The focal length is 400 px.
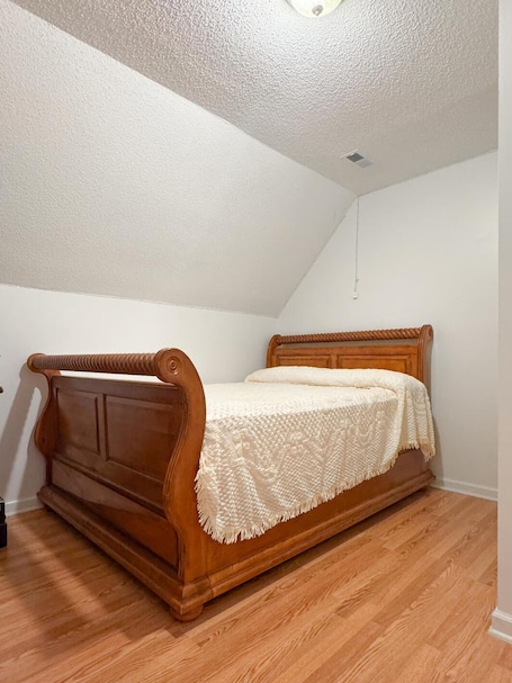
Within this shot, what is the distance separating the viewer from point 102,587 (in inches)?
59.0

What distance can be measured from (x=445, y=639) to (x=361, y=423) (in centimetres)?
98

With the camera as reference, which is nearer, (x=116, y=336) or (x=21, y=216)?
(x=21, y=216)

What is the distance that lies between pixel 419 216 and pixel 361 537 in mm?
2282

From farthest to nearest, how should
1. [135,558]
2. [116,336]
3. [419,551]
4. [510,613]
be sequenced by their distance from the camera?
[116,336], [419,551], [135,558], [510,613]

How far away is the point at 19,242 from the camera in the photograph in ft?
7.17

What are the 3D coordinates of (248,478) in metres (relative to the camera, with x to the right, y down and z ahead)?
(-0.03, 0.53, 1.48)

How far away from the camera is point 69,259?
7.90ft

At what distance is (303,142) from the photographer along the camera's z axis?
103 inches

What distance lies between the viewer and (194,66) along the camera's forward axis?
1.97m

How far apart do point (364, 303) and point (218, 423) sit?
2.22 meters

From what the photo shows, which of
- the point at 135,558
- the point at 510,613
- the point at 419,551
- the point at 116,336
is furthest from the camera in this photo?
the point at 116,336

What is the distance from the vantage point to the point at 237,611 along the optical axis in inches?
53.9

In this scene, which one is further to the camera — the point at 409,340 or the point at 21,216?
the point at 409,340

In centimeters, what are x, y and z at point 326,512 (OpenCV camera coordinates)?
(34, 83, 188)

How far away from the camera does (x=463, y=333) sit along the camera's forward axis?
2757mm

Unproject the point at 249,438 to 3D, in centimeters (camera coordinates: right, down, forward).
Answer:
(-3, 37, 150)

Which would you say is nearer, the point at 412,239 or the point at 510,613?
the point at 510,613

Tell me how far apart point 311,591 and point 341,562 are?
0.94ft

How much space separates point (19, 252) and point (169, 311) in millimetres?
1100

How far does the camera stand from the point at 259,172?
2.73 meters

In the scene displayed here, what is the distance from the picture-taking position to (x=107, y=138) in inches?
82.4

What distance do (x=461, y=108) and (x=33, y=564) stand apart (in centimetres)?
317
